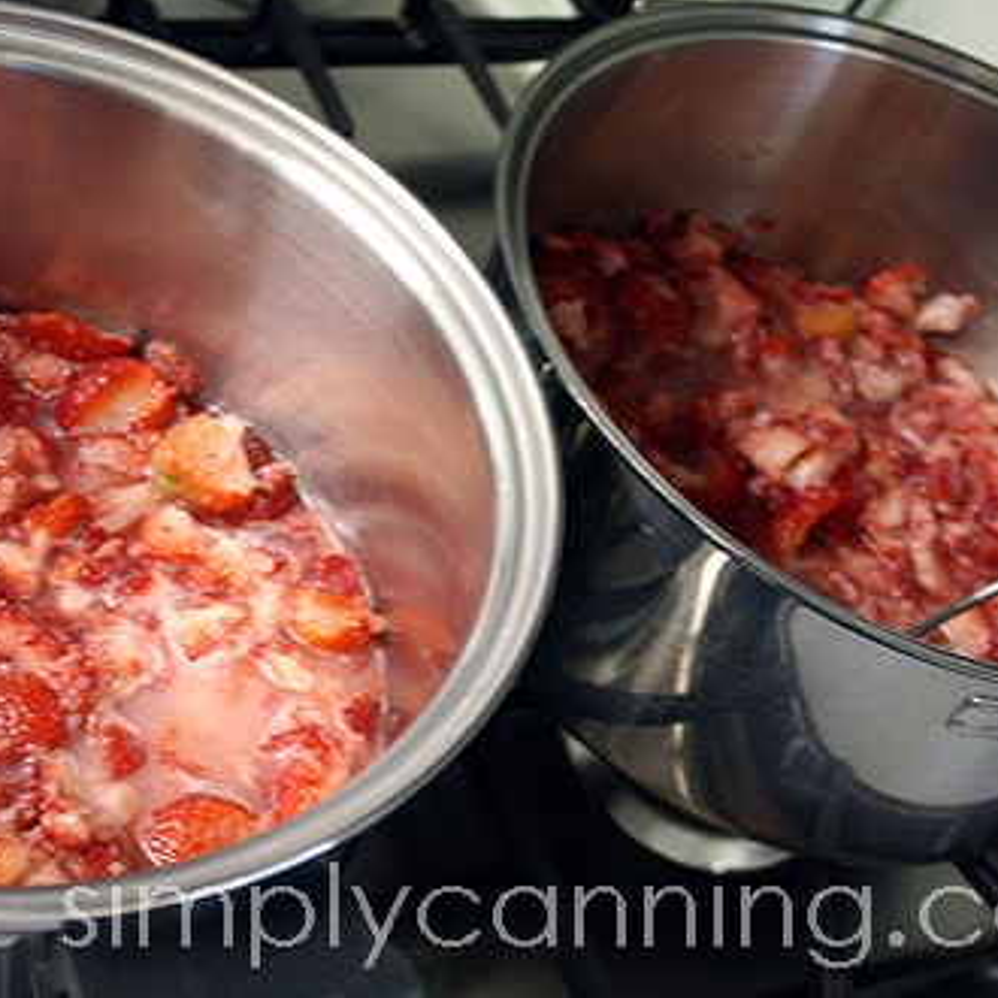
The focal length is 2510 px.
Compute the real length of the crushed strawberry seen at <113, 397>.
It measures roughly 1.1 inches.
